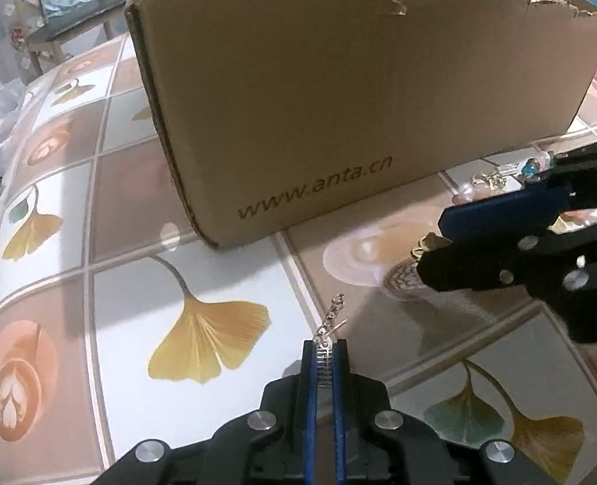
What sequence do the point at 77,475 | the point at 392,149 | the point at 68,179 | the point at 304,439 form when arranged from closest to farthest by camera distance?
the point at 304,439, the point at 77,475, the point at 392,149, the point at 68,179

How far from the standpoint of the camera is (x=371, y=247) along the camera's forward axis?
0.534 feet

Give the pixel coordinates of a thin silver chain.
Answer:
(332, 314)

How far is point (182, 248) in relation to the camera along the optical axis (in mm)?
167

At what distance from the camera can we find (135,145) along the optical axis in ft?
0.734

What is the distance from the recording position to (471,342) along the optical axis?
0.130 metres

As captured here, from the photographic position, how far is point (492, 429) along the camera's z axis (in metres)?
0.106

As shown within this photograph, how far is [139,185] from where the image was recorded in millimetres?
197

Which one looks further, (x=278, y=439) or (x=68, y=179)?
(x=68, y=179)

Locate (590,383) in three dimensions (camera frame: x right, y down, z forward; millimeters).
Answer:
(129, 61, 110)

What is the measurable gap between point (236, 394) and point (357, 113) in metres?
0.117

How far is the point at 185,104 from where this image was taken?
0.333 ft

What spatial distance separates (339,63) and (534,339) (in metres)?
0.137

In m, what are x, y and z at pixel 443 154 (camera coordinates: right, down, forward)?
(0.079, -0.049, 0.182)

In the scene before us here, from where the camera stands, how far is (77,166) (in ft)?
0.708

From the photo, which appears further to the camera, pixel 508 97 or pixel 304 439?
pixel 508 97

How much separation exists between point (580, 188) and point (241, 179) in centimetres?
14.0

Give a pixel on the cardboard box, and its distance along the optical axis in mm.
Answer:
(323, 97), 121 mm

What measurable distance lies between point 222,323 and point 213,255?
0.115ft
